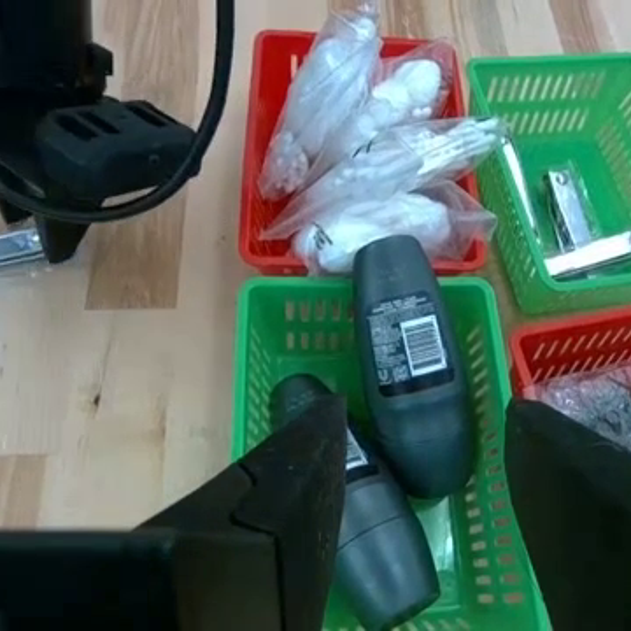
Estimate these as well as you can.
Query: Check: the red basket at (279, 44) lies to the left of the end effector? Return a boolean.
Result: True
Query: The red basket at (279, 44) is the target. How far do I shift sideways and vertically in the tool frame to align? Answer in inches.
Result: left by 2.4; up by 3.5
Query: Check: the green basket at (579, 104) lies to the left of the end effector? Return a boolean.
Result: False
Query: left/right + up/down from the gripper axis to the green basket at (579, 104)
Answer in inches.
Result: right by 4.8; up by 2.3
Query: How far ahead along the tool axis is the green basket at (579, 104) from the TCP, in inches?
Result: 11.5
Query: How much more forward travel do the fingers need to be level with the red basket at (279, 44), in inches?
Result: 10.1
